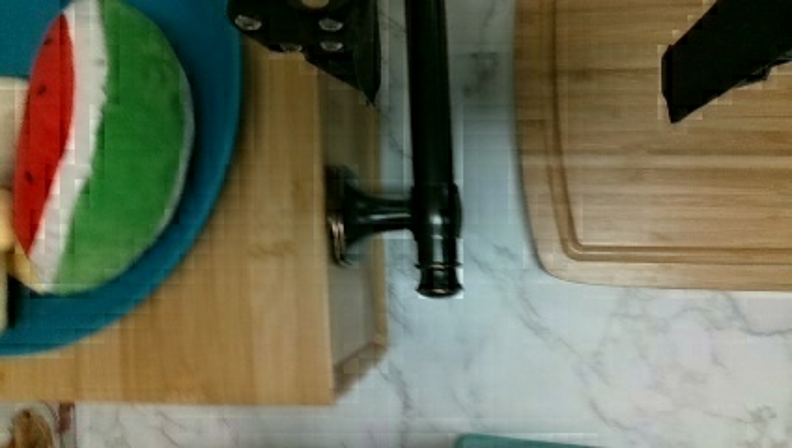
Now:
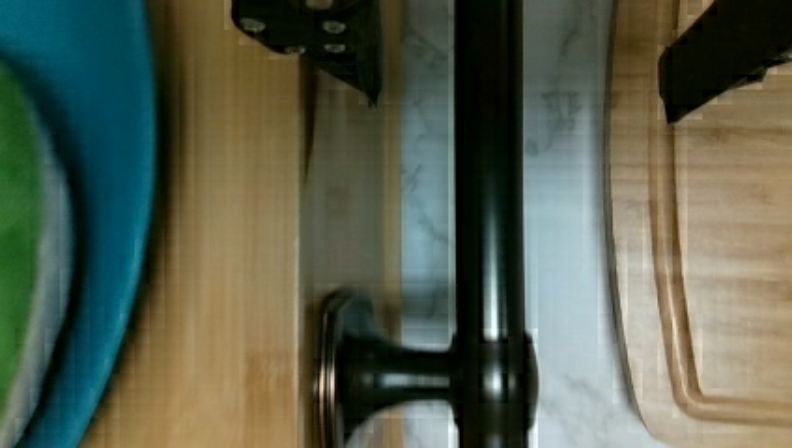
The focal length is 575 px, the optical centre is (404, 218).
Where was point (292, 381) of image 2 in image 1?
[318, 193]
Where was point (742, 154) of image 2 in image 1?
[599, 86]
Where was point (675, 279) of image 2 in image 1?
[559, 171]
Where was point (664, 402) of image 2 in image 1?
[556, 251]
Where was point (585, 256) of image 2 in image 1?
[504, 163]
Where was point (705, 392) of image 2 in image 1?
[581, 243]
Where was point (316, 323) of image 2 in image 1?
[328, 172]
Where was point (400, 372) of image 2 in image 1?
[379, 209]
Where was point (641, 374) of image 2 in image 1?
[540, 234]
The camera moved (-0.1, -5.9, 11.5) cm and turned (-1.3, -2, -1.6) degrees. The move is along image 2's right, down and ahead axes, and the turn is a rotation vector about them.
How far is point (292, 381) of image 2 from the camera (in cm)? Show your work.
Match in image 1: (318, 193)
Lens distortion: small
Without the rotation = (318, 193) rotated by (1.3, 2, 1.6) degrees = (339, 178)
Parallax in y = 178 - 381 = -203 px
Pixels from centre = 178 - 218 = -40 px
Depth = (focal length × move down - pixels from centre × move ahead) / parallax = (575 × (-5.9) - (-40) × 11.5) / (-203) = (-3392.5 - (-460)) / (-203) = -2932.5 / (-203) = 14.4 cm
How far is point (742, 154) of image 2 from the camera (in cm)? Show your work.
Match in image 1: (599, 86)
Lens distortion: small
Without the rotation = (599, 86) rotated by (1.3, 2, 1.6) degrees = (627, 76)
Parallax in x = 627 - 742 = -115 px
Pixels from centre = 627 - 404 = 223 px
Depth = (focal length × move right - pixels from centre × move ahead) / parallax = (575 × (-0.1) - 223 × 11.5) / (-115) = (-57.5 - 2564.5) / (-115) = -2622 / (-115) = 22.8 cm
